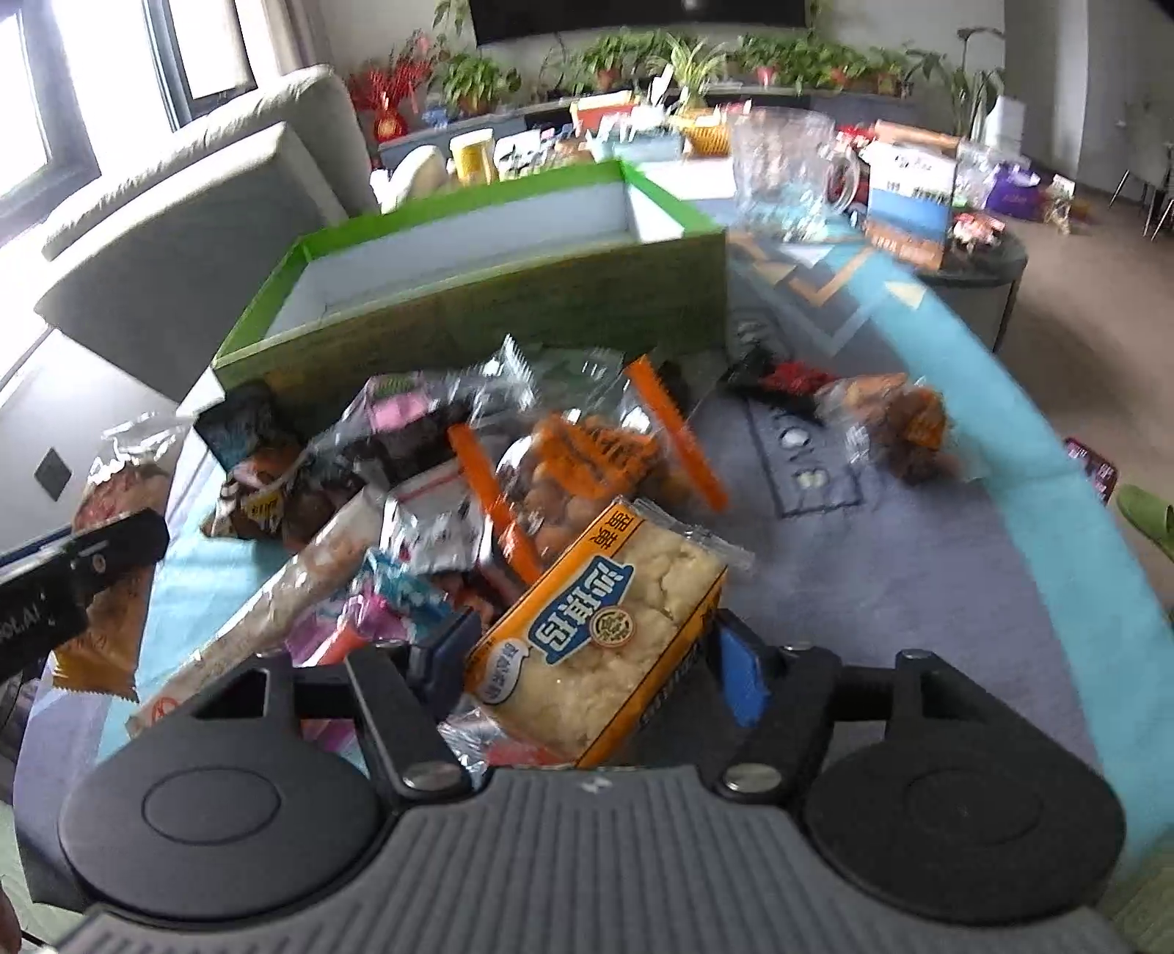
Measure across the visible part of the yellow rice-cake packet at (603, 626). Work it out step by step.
True size ≈ 3.7 cm
Edge pixels: (538, 580), (670, 674)
Apparent size = sqrt((670 - 538)^2 + (674 - 580)^2) = 162 px
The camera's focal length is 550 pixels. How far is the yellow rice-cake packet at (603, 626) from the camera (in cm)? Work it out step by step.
Distance from the camera = focal length * true size / apparent size = 550 * 3.7 / 162 = 12.6 cm
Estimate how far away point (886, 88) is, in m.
1.882
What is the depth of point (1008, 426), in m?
0.218
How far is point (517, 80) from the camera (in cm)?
194.3
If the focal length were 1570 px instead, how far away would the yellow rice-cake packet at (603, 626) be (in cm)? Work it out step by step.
Distance from the camera = focal length * true size / apparent size = 1570 * 3.7 / 162 = 35.9 cm
